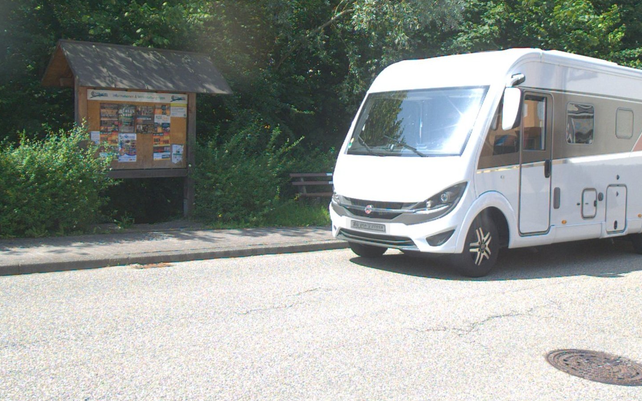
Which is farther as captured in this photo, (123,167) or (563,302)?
(123,167)

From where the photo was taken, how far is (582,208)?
379 inches

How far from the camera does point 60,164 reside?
9293 millimetres

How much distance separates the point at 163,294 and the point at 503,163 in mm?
4190

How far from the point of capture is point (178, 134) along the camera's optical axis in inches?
467

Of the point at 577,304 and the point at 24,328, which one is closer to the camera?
the point at 24,328

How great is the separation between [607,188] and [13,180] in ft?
26.1

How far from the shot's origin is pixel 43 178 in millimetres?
9267

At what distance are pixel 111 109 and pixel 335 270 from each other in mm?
4734

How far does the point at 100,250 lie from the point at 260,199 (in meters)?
3.56

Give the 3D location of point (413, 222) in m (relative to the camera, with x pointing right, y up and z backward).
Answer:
(1.13, -0.25, -8.71)

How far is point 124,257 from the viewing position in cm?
853

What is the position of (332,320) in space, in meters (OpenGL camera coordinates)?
(0.10, -0.97, -6.11)

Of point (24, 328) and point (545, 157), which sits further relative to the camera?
point (545, 157)

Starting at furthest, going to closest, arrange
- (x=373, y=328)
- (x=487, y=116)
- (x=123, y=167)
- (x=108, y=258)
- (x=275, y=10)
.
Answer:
(x=275, y=10) > (x=123, y=167) > (x=487, y=116) > (x=108, y=258) > (x=373, y=328)

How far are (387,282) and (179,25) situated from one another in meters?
6.10

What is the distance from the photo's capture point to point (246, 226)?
11498mm

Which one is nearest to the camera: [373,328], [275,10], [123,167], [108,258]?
[373,328]

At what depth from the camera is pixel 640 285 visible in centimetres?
836

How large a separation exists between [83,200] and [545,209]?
6.02m

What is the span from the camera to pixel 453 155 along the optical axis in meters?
8.71

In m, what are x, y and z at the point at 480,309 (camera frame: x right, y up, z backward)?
(1.50, -0.97, -6.72)

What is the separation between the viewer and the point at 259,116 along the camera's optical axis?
14.8 m
